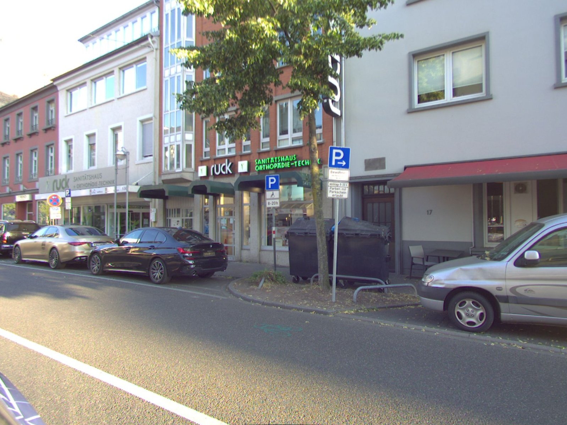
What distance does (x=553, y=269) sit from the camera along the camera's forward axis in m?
4.48

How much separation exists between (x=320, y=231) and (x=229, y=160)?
23.9 feet

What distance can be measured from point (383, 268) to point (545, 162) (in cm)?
406

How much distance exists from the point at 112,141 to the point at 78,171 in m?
3.33

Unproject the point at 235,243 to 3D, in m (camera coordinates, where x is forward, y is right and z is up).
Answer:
(13.33, -1.80, -1.14)

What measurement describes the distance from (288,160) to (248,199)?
8.94ft

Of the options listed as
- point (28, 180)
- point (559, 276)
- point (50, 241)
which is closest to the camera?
point (559, 276)

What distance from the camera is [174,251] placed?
8.68 meters

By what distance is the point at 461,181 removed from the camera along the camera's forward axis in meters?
7.51

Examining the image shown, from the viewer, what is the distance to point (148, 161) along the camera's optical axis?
16563mm

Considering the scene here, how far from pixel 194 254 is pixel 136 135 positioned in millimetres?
10818

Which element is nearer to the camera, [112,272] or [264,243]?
[112,272]

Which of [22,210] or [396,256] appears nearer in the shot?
[396,256]

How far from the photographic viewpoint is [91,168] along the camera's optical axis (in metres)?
19.8

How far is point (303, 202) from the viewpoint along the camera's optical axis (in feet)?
39.3

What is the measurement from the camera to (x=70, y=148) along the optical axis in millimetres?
21514

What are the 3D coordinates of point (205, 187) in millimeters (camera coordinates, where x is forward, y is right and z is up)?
(13297, -2948, 928)

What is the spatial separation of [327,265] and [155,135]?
1206 centimetres

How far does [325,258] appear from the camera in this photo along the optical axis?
7.54m

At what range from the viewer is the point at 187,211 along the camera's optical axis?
54.0 feet

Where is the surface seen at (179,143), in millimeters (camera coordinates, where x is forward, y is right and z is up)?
(14786, -4352, 2781)

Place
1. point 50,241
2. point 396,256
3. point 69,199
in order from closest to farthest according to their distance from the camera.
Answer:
1. point 396,256
2. point 50,241
3. point 69,199

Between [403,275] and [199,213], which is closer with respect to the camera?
[403,275]
